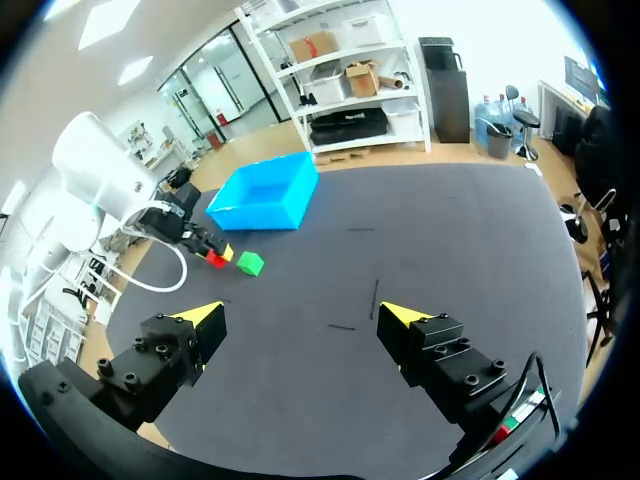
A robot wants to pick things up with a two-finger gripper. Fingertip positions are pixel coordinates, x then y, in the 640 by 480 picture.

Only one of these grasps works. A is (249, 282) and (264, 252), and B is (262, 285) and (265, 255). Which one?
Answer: A

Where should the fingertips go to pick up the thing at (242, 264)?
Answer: [[252, 284], [258, 249]]

